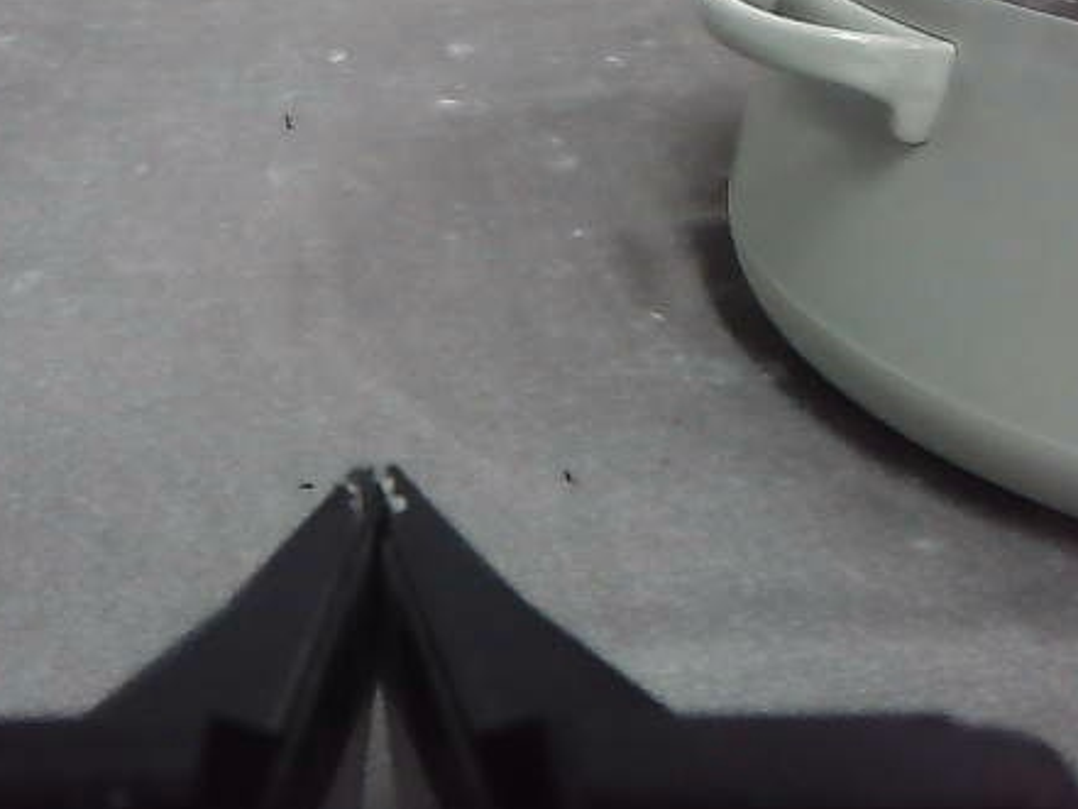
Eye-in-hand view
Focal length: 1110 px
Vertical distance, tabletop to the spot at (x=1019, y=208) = 9.1 centimetres.
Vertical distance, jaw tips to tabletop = 12.0 centimetres.
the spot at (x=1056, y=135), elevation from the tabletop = 11.0 centimetres.
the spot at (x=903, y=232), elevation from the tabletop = 7.4 centimetres.
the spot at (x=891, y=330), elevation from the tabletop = 4.7 centimetres.
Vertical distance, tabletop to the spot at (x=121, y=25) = 0.0 centimetres.
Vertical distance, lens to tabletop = 21.3 centimetres.
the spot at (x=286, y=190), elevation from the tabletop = 0.0 centimetres.
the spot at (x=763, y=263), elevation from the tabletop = 3.7 centimetres.
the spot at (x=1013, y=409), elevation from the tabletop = 4.3 centimetres.
